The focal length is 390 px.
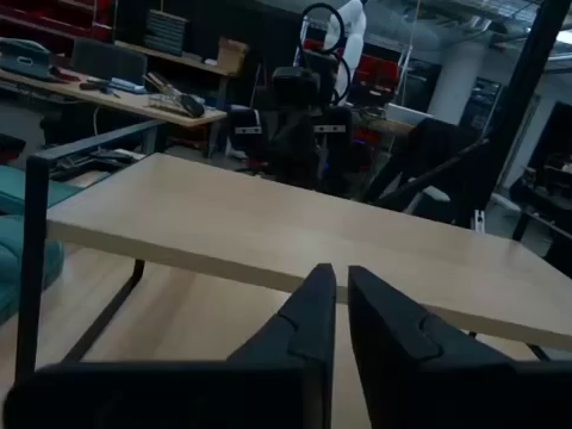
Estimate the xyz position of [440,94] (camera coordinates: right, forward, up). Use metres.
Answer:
(1.684, 4.119, 1.305)

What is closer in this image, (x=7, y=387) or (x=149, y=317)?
(x=7, y=387)

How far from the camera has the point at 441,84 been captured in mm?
4104

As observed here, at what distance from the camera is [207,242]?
0.236 metres

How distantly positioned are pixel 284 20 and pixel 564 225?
4142 mm

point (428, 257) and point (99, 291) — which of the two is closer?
point (428, 257)

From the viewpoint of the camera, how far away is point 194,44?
4.338 metres

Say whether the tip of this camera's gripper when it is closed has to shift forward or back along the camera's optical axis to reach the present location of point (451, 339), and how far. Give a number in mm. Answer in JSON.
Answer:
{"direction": "back", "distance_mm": 46}

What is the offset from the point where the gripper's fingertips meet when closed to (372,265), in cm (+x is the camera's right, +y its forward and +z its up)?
(4.4, 15.4, -1.5)

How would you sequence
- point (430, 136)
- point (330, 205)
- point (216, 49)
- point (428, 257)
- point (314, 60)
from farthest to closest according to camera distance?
point (216, 49), point (430, 136), point (314, 60), point (330, 205), point (428, 257)

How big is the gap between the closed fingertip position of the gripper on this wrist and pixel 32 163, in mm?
177

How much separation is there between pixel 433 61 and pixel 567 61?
169.1 cm

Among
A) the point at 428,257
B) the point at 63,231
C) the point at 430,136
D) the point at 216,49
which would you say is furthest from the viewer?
the point at 216,49

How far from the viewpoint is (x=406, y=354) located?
5.9 centimetres

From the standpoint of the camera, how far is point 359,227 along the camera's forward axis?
329 millimetres

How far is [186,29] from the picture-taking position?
429.6 cm

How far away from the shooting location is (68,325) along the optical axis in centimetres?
34.7

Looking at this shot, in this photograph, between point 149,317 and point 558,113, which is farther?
point 558,113

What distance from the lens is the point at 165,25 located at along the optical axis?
13.602 ft

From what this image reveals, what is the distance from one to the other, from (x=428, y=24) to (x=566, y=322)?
14.605ft

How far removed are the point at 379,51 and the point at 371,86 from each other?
98.2cm

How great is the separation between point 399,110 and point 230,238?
2.473m

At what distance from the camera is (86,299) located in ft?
1.262

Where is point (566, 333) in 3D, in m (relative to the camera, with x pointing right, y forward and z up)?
(0.177, 0.232, -0.075)

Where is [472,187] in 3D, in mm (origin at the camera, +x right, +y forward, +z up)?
(368, 740, 53)

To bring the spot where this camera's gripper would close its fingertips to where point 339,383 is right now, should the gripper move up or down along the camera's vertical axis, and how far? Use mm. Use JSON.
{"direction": "down", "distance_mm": 140}

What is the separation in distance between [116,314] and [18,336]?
143 millimetres
